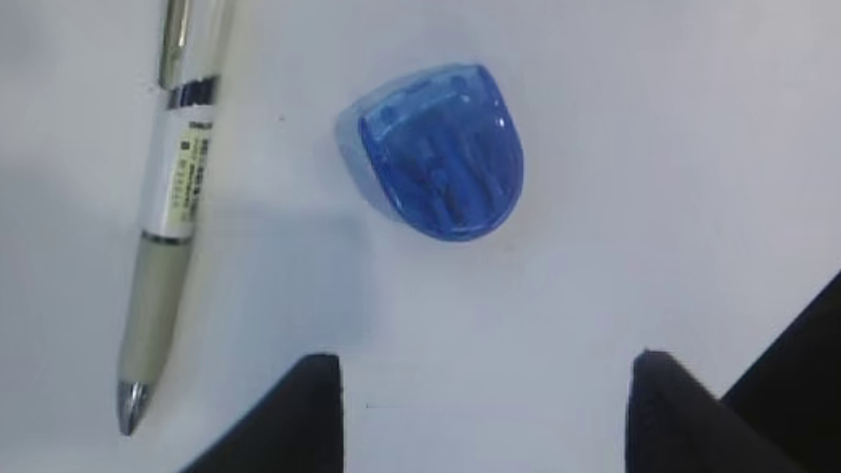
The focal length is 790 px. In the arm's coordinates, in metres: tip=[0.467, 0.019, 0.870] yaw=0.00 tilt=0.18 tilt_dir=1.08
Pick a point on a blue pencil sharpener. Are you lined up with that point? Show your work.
Blue pencil sharpener: pixel (441, 154)
Spot straight below the gripper: (451, 243)
Error right in the picture ≈ -0.004 m
Error up in the picture ≈ 0.027 m
Picture right, in the arm's axes = (cos(yaw), sin(yaw)) = (cos(0.00), sin(0.00)) = (1.000, 0.000)
Picture up, in the arm's axes = (-sin(yaw), cos(yaw)) = (0.000, 1.000)
Move = error right * picture right + error up * picture up = -0.004 * (1.000, 0.000) + 0.027 * (0.000, 1.000) = (-0.004, 0.027) m
Target = tip + move = (0.467, 0.019) + (-0.004, 0.027) = (0.463, 0.046) m
Length of the move = sqrt((-0.004)^2 + 0.027^2) = 0.027 m
Lined up (within 0.02 m)? 0.027 >= 0.02, so no
